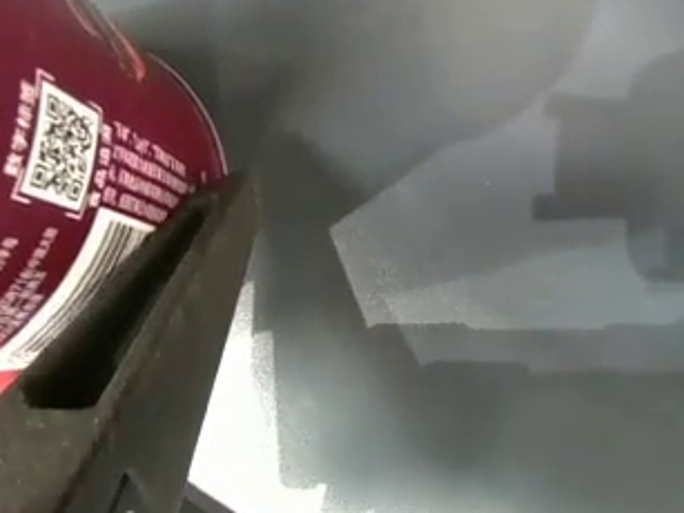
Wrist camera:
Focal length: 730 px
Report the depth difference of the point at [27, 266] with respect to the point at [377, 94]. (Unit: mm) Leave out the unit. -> -47
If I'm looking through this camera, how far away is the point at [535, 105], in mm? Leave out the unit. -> 143
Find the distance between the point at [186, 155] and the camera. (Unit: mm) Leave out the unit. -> 129
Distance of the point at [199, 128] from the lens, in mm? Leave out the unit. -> 142
